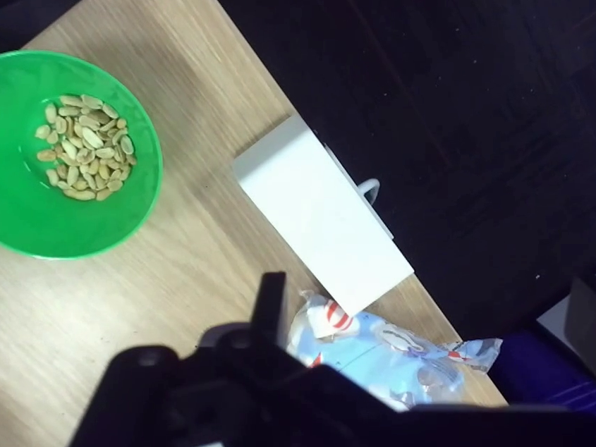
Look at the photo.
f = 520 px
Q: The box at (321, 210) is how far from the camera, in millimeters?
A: 449 mm
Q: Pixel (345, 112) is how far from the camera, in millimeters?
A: 1243 mm
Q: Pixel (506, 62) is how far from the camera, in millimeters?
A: 1248 mm
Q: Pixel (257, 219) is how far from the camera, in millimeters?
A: 505 mm
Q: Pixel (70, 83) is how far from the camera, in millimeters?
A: 428 mm
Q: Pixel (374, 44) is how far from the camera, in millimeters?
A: 1202 mm
